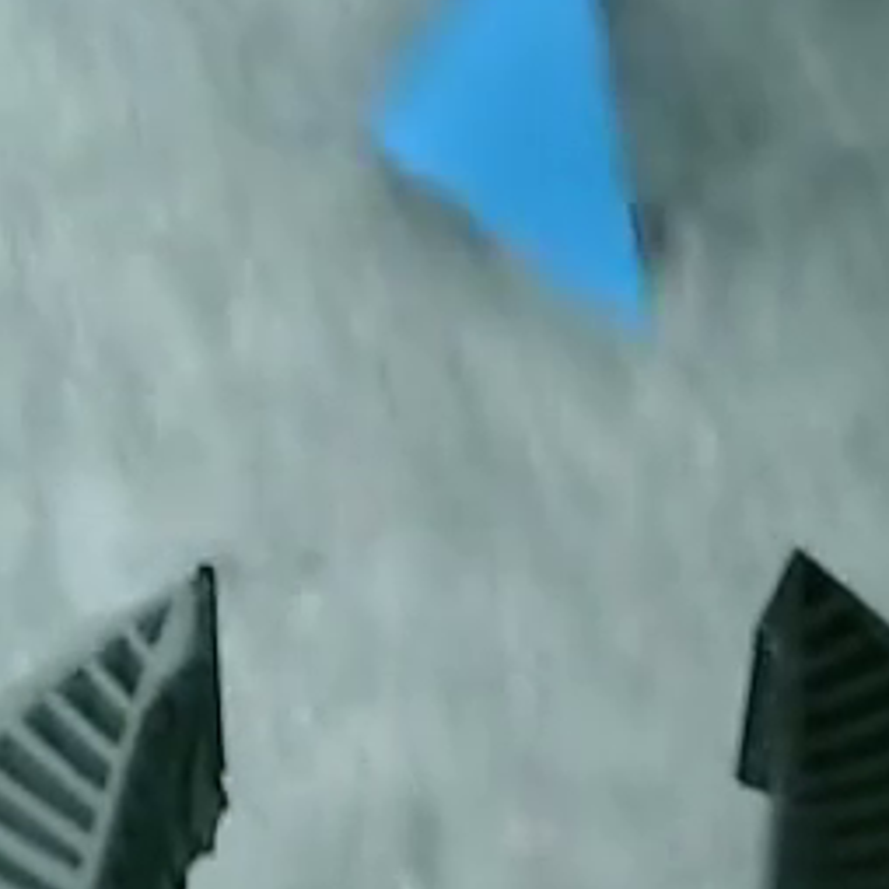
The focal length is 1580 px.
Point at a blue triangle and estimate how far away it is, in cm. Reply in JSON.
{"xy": [533, 103], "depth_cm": 18.2}
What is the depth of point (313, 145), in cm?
18.7
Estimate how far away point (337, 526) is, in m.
0.20
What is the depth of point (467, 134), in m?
0.18
